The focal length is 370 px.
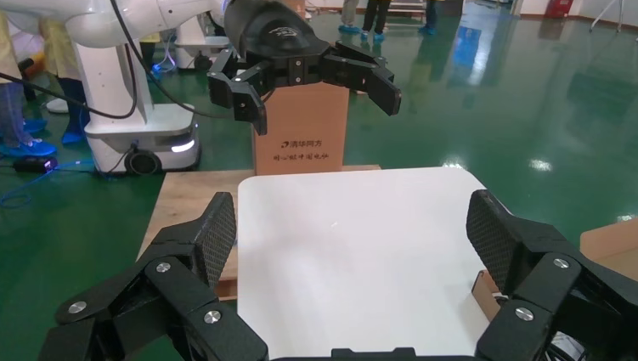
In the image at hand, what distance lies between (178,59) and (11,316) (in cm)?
290.1

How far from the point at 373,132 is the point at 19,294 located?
6.945ft

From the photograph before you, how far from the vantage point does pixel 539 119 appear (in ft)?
9.397

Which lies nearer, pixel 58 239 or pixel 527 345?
pixel 527 345

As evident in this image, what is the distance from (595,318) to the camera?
3.59 inches

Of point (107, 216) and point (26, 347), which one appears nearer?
point (26, 347)

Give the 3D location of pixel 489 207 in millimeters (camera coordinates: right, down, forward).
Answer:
(60, 10, 128)

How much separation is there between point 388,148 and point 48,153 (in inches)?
80.59

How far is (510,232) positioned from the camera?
0.114m

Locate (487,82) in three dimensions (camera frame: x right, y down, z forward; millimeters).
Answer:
(1630, -947, 3526)

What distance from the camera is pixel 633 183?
2136 mm

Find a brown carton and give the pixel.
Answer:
(302, 126)

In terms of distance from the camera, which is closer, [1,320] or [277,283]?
[277,283]

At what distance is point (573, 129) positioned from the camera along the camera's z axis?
271.7 cm

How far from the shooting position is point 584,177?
2193 millimetres

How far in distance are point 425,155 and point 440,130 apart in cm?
42.5

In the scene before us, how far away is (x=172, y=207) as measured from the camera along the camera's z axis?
1739 mm

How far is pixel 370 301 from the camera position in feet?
1.958
